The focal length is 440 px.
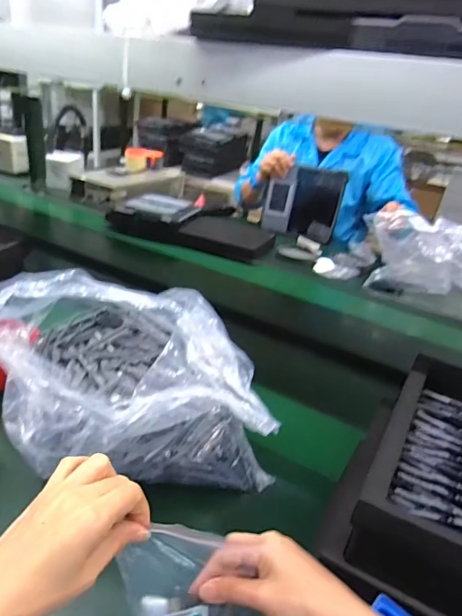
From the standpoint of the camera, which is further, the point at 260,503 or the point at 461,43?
the point at 461,43

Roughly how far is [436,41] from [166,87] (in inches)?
17.27

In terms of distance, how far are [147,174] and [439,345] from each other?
1.10m

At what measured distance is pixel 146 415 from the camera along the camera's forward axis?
1.222ft

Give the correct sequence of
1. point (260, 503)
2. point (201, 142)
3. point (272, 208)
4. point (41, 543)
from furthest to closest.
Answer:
point (201, 142), point (272, 208), point (260, 503), point (41, 543)

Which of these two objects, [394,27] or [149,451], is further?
[394,27]

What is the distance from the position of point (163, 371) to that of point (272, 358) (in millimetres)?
567

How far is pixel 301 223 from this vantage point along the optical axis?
1.59m

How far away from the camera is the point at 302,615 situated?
287mm

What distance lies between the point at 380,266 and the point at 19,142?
1365mm

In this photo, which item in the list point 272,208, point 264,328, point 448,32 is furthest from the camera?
point 272,208

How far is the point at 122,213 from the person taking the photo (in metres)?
1.30

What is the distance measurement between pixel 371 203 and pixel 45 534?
1.48 m

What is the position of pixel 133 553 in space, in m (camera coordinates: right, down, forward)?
(-0.078, 0.196, 0.319)

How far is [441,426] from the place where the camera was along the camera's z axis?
1.601 feet

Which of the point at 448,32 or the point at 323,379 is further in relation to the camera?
the point at 323,379

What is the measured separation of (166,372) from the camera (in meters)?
0.45

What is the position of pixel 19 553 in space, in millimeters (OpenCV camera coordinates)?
(-128, 149, 237)

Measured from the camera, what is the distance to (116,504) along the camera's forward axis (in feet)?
0.91

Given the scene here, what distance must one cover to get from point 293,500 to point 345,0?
0.71 meters

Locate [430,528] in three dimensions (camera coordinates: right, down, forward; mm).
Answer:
(164, 185, 359)

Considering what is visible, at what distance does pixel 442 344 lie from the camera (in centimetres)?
119.7

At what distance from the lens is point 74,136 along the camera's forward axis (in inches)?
71.77
